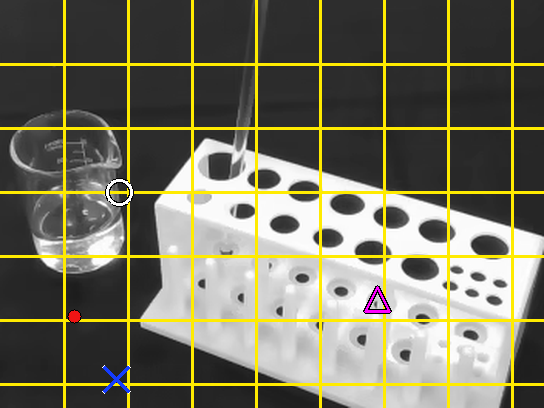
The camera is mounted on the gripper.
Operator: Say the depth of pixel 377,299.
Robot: 565mm
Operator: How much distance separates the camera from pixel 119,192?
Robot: 728mm
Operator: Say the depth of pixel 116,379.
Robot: 604mm
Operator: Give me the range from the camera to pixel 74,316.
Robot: 640mm
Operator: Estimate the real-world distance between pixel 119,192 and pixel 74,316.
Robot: 123mm
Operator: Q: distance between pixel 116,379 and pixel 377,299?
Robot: 174mm
